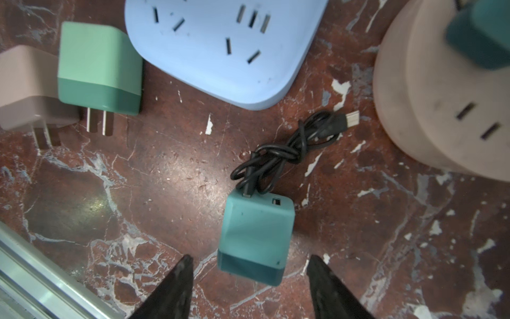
When the teal adapter at <257, 217> and the green adapter at <100, 60> are compared, the object farther from the robot's fingertips is the green adapter.
Along the image's vertical axis, the socket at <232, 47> is displaced from the teal adapter at <257, 217> in this direction: up.
The green adapter at <100, 60>, when compared with the socket in the photo, sits on the left.
